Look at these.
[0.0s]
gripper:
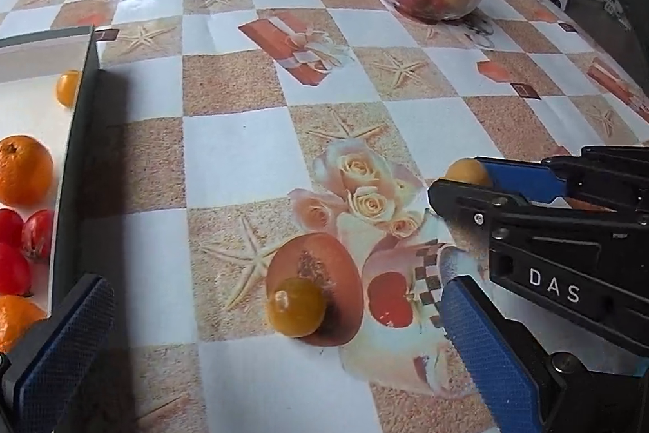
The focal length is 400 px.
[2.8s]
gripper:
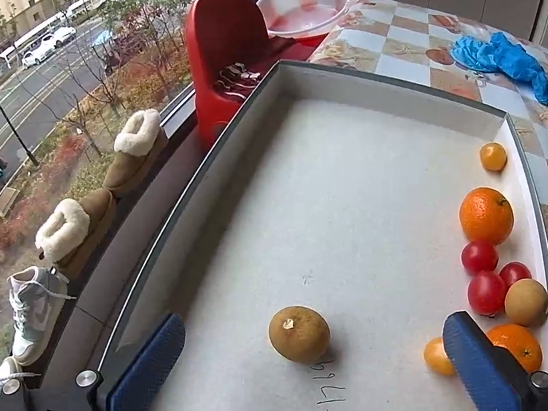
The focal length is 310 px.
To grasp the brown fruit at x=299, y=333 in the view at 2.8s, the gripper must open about 1in.
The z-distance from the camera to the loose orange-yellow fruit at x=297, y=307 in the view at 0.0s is 5in.
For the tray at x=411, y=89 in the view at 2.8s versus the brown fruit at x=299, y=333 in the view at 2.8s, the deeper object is the tray.
